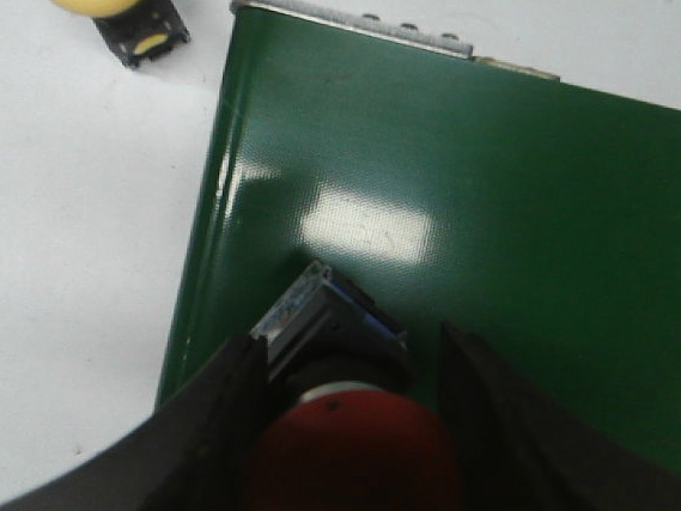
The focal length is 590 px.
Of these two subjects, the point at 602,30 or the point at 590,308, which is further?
the point at 602,30

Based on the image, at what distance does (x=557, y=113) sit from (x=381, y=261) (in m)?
0.08

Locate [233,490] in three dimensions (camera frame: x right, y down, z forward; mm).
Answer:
(-17, 38, 97)

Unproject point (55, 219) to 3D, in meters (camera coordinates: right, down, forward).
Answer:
(-0.120, -0.015, 0.251)

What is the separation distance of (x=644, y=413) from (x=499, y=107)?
0.393ft

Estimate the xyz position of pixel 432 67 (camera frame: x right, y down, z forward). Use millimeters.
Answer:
(30, -62, 192)

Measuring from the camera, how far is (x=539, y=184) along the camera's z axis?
0.20 m

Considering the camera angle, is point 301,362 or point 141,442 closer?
point 141,442

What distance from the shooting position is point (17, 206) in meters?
0.25

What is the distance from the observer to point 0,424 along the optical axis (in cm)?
25.5

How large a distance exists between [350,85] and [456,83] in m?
0.04

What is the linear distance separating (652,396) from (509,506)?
0.501 feet

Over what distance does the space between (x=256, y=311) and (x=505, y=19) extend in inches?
6.96

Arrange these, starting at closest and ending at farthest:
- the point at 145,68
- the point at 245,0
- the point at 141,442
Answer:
the point at 141,442 < the point at 245,0 < the point at 145,68

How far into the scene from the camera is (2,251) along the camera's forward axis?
0.25 m

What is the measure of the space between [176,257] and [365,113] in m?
0.11

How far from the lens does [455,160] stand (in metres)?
0.20

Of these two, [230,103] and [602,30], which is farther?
[602,30]

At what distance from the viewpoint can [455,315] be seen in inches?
7.87

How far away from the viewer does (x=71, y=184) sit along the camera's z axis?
251 millimetres

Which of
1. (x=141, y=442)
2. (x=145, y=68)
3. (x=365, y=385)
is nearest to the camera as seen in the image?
(x=141, y=442)

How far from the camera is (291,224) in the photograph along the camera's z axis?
7.55 inches

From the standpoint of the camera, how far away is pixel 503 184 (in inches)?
7.79
